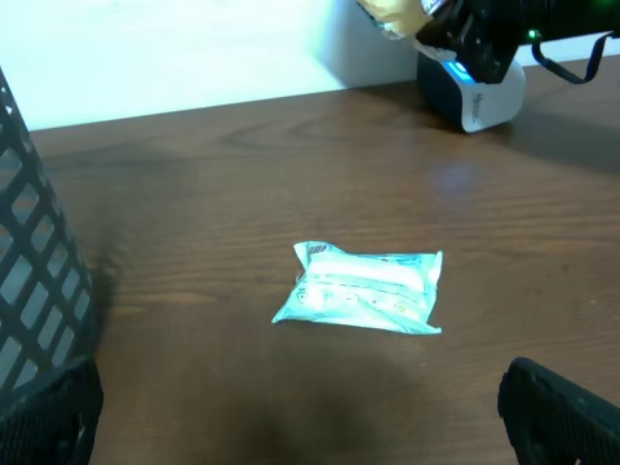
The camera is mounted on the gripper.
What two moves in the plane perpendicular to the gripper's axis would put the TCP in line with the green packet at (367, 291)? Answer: right 5.2 centimeters / down 10.8 centimeters
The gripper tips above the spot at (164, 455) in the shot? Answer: yes
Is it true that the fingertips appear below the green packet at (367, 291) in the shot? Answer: yes
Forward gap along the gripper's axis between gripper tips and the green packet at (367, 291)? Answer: 19.6 centimeters
